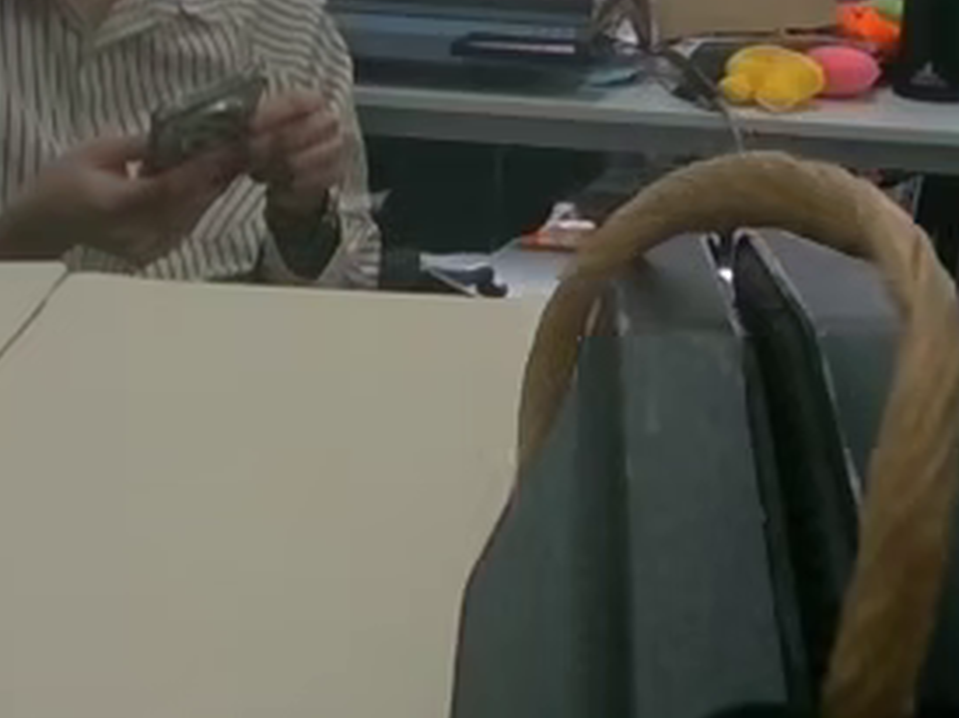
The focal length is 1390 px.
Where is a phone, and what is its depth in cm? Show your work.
Position in the image: (208, 117)
Edge pixels: (149, 141), (258, 101)
Span in pixels = √((258 − 149)² + (141 − 101)²) = 116 px
Actual span ≈ 7.3 cm
Distance from the camera = focal length × actual span ÷ span in pixels = 1390 × 7.3 ÷ 116 = 87.5 cm
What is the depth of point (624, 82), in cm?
126.7
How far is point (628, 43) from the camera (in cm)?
133.3
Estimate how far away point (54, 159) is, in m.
0.92
